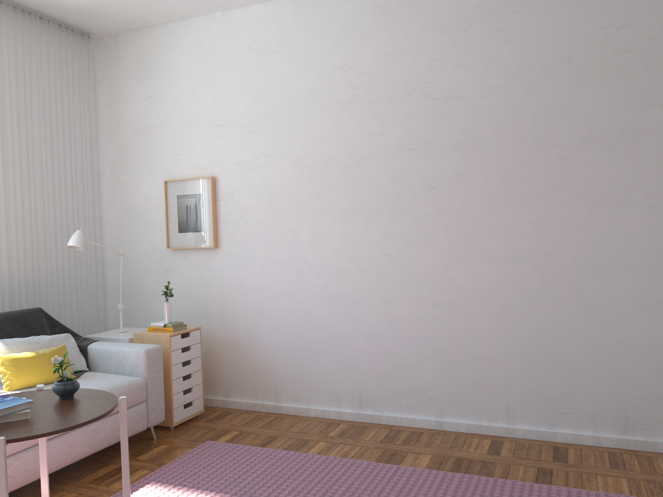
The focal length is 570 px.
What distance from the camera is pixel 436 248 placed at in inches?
143

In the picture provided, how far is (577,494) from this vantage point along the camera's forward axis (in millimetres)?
2690

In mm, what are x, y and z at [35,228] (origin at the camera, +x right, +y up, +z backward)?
(-2069, 208, -4009)

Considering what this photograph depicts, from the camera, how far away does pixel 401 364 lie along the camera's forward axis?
3.75 m

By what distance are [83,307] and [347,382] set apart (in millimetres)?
2136

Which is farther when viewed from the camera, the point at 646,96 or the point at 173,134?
the point at 173,134

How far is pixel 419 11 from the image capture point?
11.8ft

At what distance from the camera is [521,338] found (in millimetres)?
3456

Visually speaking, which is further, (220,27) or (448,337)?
(220,27)

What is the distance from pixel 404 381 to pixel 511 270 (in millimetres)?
999

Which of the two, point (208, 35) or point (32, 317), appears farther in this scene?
point (208, 35)

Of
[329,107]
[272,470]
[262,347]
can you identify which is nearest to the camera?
[272,470]

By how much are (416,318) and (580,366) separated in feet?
3.28

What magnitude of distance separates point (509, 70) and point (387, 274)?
144 centimetres

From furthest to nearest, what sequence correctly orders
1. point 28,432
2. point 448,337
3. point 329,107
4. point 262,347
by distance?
point 262,347 → point 329,107 → point 448,337 → point 28,432

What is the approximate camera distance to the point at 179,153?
4.36m

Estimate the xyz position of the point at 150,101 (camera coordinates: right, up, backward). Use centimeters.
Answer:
(-140, 121, -444)

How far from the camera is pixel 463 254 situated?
357cm

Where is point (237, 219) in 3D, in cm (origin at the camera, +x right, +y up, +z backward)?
(-68, 28, -419)

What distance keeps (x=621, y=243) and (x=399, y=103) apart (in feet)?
5.15

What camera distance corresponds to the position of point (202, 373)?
4081 millimetres

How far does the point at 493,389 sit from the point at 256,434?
59.8 inches

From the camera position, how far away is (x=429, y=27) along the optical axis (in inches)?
141
